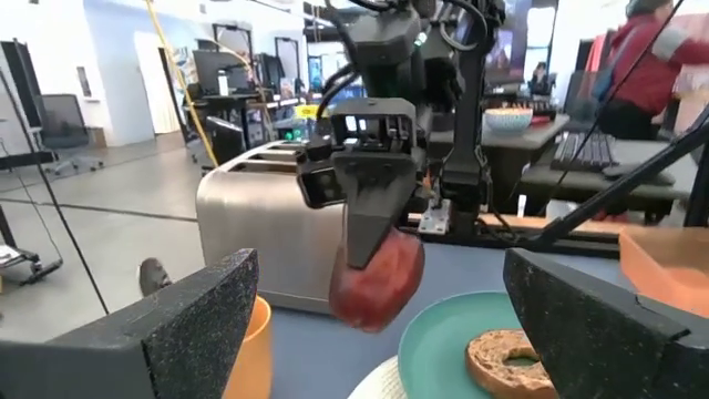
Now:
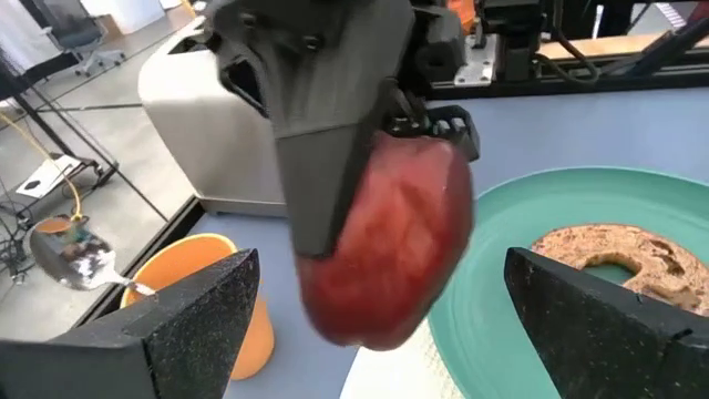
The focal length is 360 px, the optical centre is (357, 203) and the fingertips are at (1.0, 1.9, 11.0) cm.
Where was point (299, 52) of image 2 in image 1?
[364, 184]
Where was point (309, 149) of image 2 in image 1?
[365, 223]
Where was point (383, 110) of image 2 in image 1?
[399, 216]
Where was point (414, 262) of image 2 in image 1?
[398, 283]
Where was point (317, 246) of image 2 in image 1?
[360, 263]
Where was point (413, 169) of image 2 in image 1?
[405, 243]
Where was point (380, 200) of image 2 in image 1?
[390, 252]
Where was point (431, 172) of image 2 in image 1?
[411, 247]
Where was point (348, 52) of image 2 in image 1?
[391, 189]
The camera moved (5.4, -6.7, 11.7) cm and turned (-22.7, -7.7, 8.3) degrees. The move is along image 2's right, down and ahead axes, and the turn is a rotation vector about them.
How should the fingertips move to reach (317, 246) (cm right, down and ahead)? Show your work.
In image 1: (360, 263)
Lens distortion: small
Corrected for the turn = (360, 263) rotated by (22.7, 7.7, -8.3) degrees = (408, 114)
Shift in y = 114 - 246 = -132 px
Pixels from centre = 114 - 203 = -89 px
Depth = (focal length * move down - pixels from centre * move ahead) / shift = (360 * (-6.7) - (-89) * 11.7) / (-132) = (-2412 - (-1041.3)) / (-132) = -1370.7 / (-132) = 10.4 cm
Right of the camera = (x - centre x) * depth / focal length = (317 - 357) * 10.4 / 360 = -1.2 cm
Down from the camera = (y - centre y) * depth / focal length = (246 - 203) * 10.4 / 360 = 1.2 cm
Offset = (right, down, depth) - fingertips = (-1.2, 1.2, 10.4) - (1.0, 1.9, 11.0) = (-2.2, -0.7, -0.6) cm
Would the fingertips close on that exact spot? maybe
